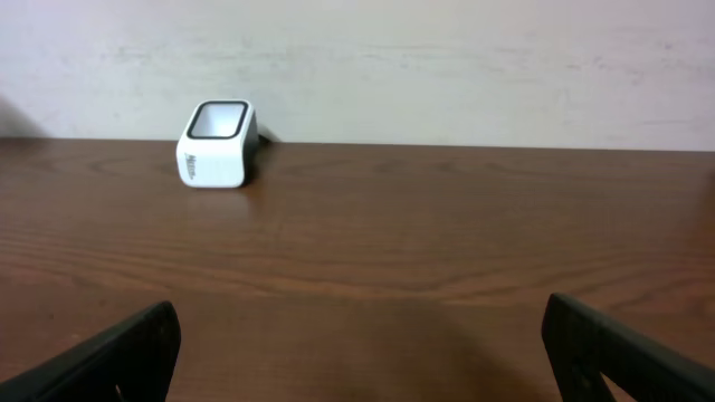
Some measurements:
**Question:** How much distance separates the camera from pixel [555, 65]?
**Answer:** 52.2cm

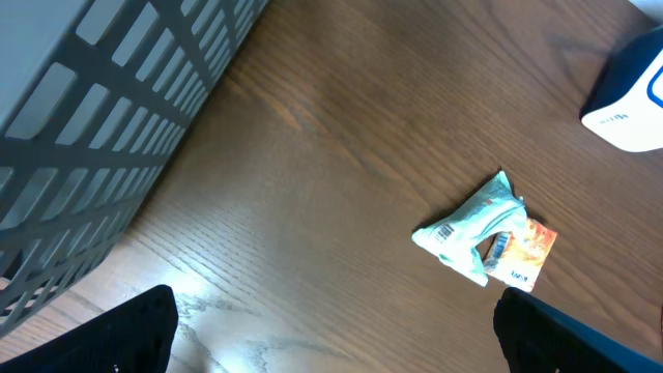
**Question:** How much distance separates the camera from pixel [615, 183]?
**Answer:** 41.2cm

